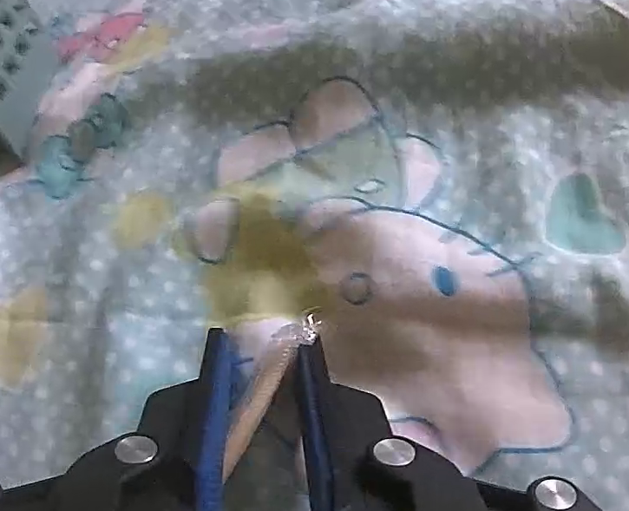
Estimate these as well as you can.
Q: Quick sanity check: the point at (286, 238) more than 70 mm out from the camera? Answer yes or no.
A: Yes.
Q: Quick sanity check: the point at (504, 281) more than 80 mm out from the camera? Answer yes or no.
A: Yes.
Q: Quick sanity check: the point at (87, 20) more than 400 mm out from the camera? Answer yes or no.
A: No.
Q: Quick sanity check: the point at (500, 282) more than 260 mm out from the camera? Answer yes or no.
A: No.
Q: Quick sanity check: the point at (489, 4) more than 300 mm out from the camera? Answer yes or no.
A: No.
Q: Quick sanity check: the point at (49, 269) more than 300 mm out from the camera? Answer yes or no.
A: No.
